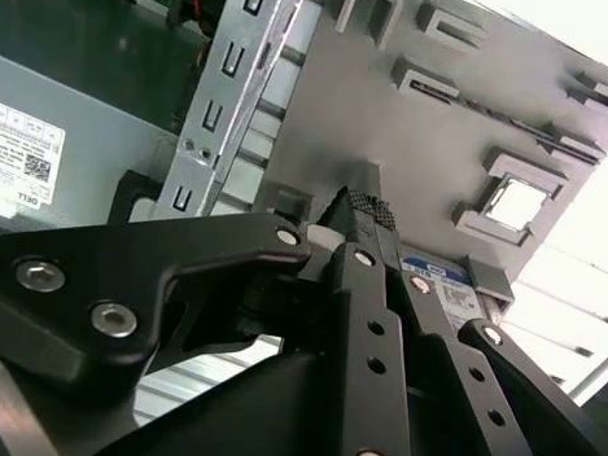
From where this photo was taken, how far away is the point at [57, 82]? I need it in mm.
Approx. 203 mm
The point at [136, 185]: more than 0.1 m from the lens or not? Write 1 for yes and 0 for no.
1
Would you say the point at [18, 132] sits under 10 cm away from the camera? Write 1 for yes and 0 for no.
0
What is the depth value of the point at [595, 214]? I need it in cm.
Approx. 38.3 cm
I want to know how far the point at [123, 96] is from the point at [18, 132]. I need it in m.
Approx. 0.045 m
